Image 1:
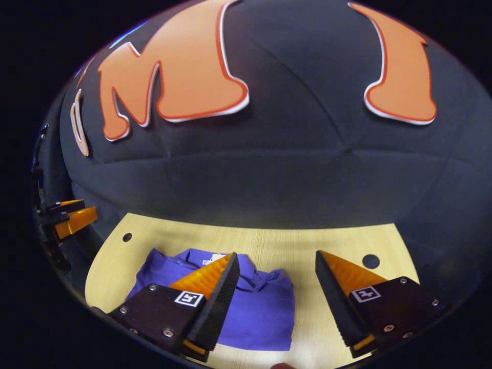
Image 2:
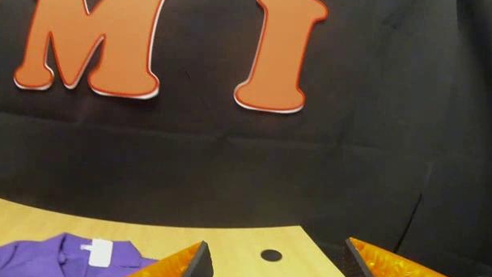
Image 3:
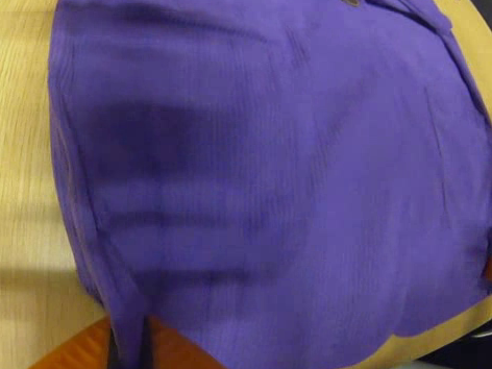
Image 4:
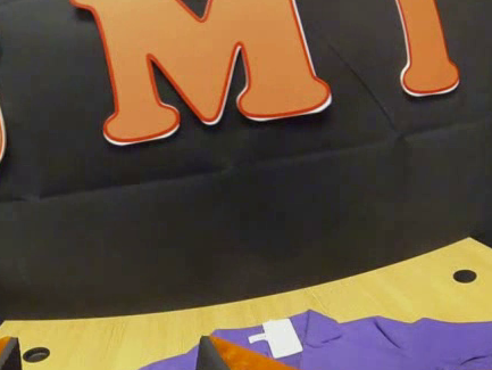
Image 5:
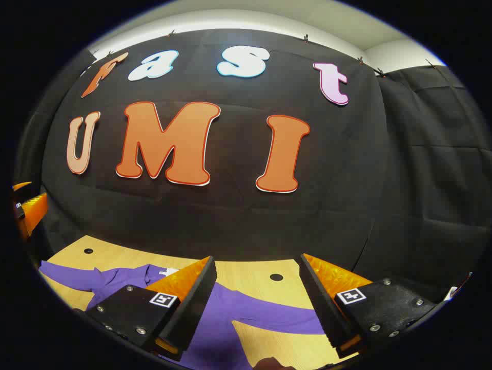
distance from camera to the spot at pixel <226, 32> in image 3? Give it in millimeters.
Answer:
The z-distance from the camera to the spot at pixel <226, 32> in image 3 is 204 millimetres.
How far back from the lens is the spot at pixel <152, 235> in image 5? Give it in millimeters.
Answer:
From the lens, the spot at pixel <152, 235> in image 5 is about 547 millimetres away.
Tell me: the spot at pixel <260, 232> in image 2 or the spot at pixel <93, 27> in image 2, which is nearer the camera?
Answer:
When the spot at pixel <260, 232> in image 2 and the spot at pixel <93, 27> in image 2 are compared by distance to the camera, the closer is the spot at pixel <93, 27> in image 2.
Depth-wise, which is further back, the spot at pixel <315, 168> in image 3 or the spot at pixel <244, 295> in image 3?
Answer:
Between the spot at pixel <315, 168> in image 3 and the spot at pixel <244, 295> in image 3, the one lying at greater depth is the spot at pixel <315, 168> in image 3.
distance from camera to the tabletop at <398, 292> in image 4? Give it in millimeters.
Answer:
Along the camera's viewing axis, the tabletop at <398, 292> in image 4 is 669 millimetres out.
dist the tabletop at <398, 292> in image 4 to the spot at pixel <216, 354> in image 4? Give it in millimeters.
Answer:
The segment joining the tabletop at <398, 292> in image 4 and the spot at pixel <216, 354> in image 4 has a length of 645 millimetres.
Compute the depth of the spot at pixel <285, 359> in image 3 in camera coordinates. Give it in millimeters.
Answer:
The camera depth at the spot at pixel <285, 359> in image 3 is 192 millimetres.
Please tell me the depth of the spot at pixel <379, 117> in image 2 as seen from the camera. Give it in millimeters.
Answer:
The image puts the spot at pixel <379, 117> in image 2 at a depth of 601 millimetres.
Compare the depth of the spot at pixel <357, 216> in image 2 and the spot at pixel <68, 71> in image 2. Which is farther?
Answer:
Of the spot at pixel <357, 216> in image 2 and the spot at pixel <68, 71> in image 2, the more distant from the viewpoint is the spot at pixel <357, 216> in image 2.
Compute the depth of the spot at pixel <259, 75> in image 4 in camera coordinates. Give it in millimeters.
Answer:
The distance between the lens and the spot at pixel <259, 75> in image 4 is 582 millimetres.
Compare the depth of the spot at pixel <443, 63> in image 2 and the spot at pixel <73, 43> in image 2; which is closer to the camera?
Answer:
Of the spot at pixel <443, 63> in image 2 and the spot at pixel <73, 43> in image 2, the one in front from the camera's view is the spot at pixel <73, 43> in image 2.
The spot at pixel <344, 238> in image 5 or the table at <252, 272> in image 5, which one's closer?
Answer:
Depth-wise, of the table at <252, 272> in image 5 and the spot at pixel <344, 238> in image 5, the nearer is the table at <252, 272> in image 5.
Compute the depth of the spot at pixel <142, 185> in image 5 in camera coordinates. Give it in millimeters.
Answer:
The camera depth at the spot at pixel <142, 185> in image 5 is 481 millimetres.
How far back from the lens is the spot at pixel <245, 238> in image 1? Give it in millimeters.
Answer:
The depth of the spot at pixel <245, 238> in image 1 is 445 millimetres.
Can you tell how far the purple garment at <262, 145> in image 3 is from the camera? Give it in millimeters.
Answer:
From where the picture was taken, the purple garment at <262, 145> in image 3 is about 201 millimetres away.
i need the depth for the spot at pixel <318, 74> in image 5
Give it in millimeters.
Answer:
The spot at pixel <318, 74> in image 5 has a depth from the camera of 464 millimetres.
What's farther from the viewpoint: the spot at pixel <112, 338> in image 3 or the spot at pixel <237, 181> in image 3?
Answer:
Of the spot at pixel <112, 338> in image 3 and the spot at pixel <237, 181> in image 3, the camera is farther from the spot at pixel <237, 181> in image 3.
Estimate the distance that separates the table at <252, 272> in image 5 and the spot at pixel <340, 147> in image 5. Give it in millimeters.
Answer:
The spot at pixel <340, 147> in image 5 lies at a distance from the table at <252, 272> in image 5 of about 656 millimetres.
